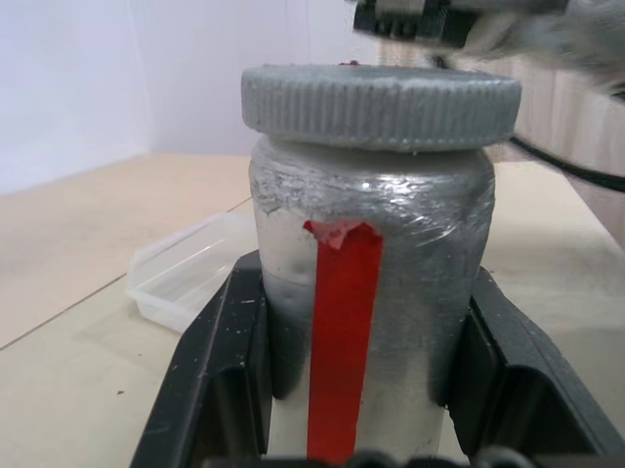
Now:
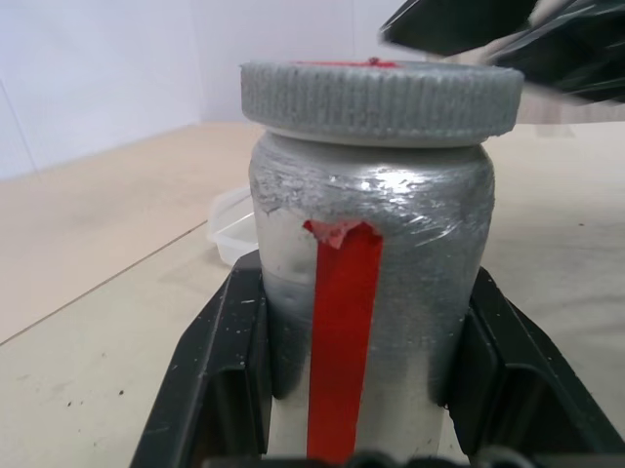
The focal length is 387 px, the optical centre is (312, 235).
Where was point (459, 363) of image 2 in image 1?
on the gripper
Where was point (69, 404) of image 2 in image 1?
out of view
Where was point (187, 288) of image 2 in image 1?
[102, 348]
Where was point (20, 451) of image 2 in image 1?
out of view
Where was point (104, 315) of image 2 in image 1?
[0, 384]
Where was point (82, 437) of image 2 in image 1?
out of view
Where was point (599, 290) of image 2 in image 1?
hidden
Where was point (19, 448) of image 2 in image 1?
out of view
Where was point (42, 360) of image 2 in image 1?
out of view
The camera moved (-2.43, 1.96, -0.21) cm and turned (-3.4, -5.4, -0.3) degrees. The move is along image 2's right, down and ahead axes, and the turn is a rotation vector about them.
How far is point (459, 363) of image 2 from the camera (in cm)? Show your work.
Same point in image 1: it moves with the camera, so can't triangulate
Depth by eye: about 7.2 cm
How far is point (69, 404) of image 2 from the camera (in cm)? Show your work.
Same point in image 1: out of view, so can't triangulate
Depth by eye: about 16.7 cm
